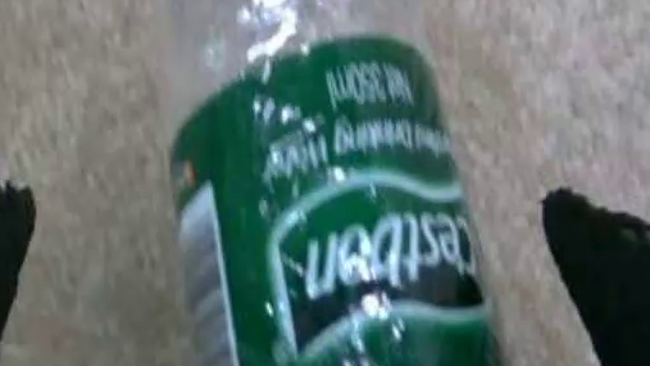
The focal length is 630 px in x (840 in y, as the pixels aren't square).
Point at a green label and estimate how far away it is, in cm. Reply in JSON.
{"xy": [348, 353], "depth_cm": 9.9}
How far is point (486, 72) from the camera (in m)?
0.194
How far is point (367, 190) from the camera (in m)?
0.104
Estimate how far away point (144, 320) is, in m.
0.161
